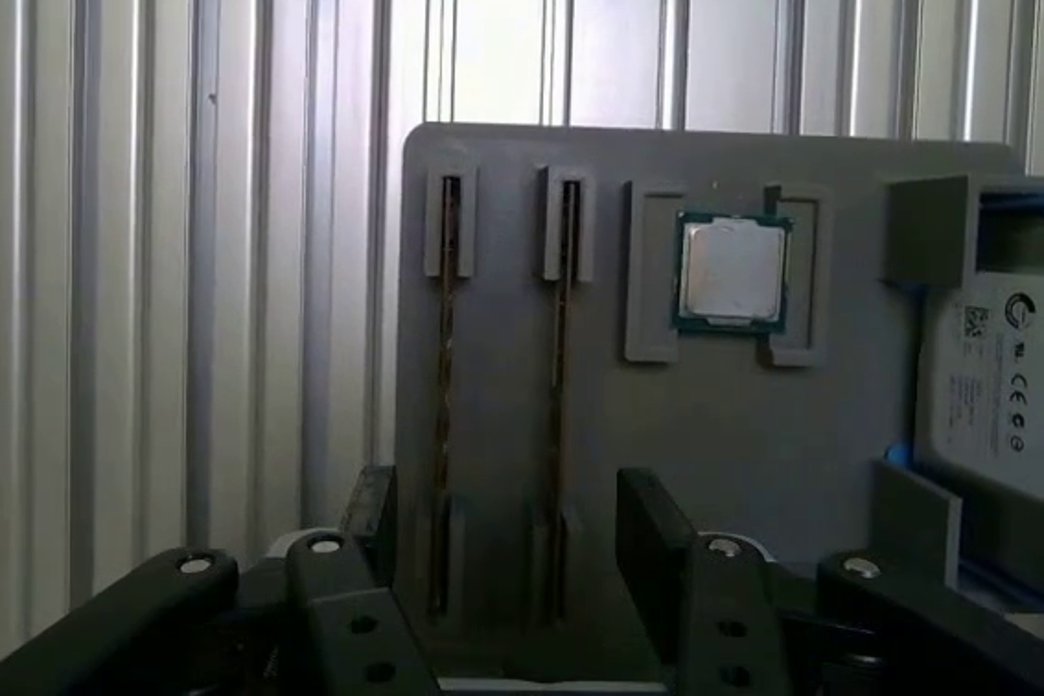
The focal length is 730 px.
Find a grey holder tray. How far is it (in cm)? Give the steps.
Position in the image: (763, 429)
Edge pixels: (398, 398), (910, 414)
Size in pixels = √((910 - 398)² + (414 - 398)²) = 512 px
Actual size ≈ 17.0 cm
Depth = focal length · actual size / size in pixels = 730 · 17.0 / 512 = 24.2 cm
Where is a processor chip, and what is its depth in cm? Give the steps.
Position in the image: (731, 282)
Edge pixels: (730, 330), (734, 216)
Size in pixels = √((734 - 730)² + (330 - 216)²) = 114 px
Actual size ≈ 3.6 cm
Depth = focal length · actual size / size in pixels = 730 · 3.6 / 114 = 23.1 cm
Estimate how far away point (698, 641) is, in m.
0.080
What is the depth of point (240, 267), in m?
0.244
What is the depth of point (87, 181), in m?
0.243
